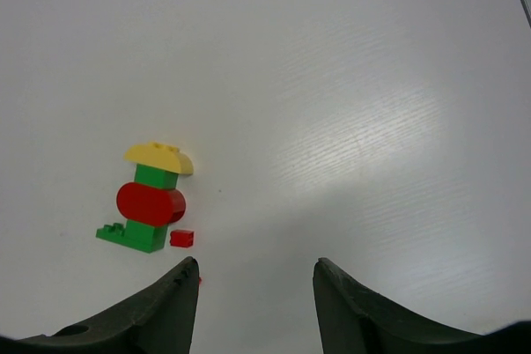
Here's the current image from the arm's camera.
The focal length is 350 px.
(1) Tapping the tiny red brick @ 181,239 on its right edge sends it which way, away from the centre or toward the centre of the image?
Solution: away from the centre
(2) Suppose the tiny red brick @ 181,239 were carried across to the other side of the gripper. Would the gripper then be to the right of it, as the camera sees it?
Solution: no
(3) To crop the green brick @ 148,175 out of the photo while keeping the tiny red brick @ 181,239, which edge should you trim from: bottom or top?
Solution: top
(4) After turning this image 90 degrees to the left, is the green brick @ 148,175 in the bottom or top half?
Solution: bottom
